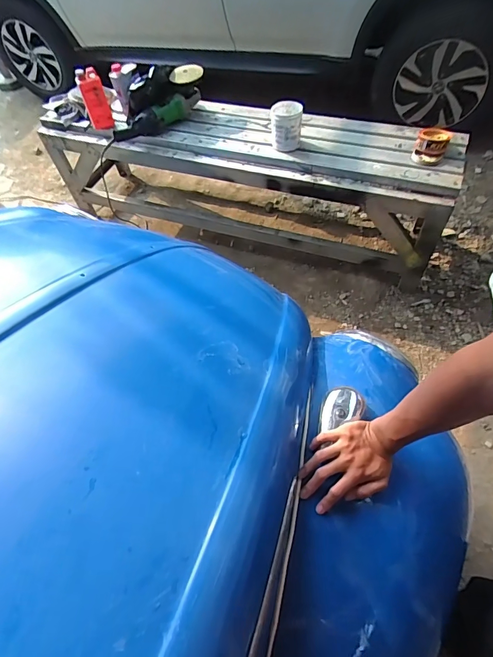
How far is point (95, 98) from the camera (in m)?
1.534
